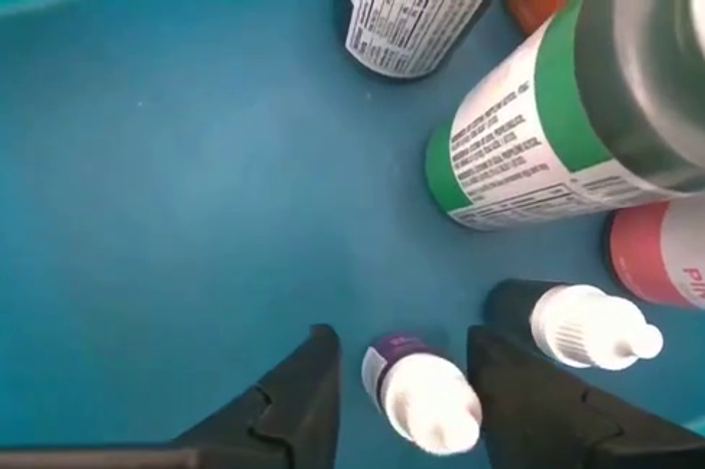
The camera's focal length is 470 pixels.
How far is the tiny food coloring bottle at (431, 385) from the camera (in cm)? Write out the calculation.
True size ≈ 1.7 cm
Opposite edges: (392, 426), (454, 363)
Size in pixels = √((454 - 392)² + (426 - 363)²) = 88 px
Distance from the camera = focal length × true size / size in pixels = 470 × 1.7 / 88 = 9.1 cm
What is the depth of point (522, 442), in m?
0.08
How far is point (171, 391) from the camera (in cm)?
12.0
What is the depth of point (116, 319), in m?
0.12
